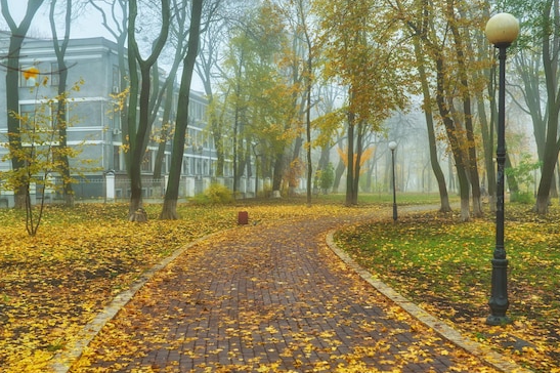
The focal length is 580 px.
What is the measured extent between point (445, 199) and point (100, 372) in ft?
71.9

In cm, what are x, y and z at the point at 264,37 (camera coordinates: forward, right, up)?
(3184, -84, 817)

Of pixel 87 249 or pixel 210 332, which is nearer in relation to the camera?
pixel 210 332

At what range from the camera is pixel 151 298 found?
878 cm

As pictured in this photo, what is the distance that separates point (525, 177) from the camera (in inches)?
1346

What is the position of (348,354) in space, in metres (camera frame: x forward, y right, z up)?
(5.92, 0.71, -1.72)

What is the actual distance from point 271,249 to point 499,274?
7.44 metres

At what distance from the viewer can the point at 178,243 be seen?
599 inches

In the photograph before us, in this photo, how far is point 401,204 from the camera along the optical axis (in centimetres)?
3685

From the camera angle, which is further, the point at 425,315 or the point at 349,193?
the point at 349,193

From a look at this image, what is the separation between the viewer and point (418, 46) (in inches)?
733

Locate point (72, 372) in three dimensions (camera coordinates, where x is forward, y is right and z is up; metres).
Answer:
(5.42, -1.95, -1.74)

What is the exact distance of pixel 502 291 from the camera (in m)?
7.06

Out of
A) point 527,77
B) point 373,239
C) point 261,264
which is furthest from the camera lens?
point 527,77

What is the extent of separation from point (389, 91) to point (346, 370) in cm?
1324

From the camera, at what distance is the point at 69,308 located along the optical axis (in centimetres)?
806

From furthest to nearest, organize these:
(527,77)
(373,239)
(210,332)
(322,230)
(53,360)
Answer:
(527,77) → (322,230) → (373,239) → (210,332) → (53,360)

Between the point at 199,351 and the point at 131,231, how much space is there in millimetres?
12282

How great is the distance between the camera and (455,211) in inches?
1070

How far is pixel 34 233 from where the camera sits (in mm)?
15666

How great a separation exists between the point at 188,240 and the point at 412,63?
8512mm

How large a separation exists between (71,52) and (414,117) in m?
31.0

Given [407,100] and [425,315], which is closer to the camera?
[425,315]
